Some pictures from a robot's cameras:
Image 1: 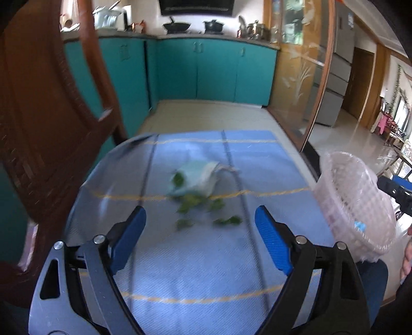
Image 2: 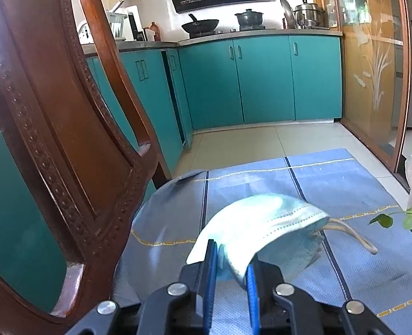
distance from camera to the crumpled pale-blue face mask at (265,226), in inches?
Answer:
4.2 inches.
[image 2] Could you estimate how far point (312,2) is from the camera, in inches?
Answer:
62.0 inches.
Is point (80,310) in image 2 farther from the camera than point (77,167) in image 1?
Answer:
No.
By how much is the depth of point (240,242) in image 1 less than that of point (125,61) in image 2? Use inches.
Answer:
25.6 inches.
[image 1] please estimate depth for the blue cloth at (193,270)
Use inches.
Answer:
6.3 inches.
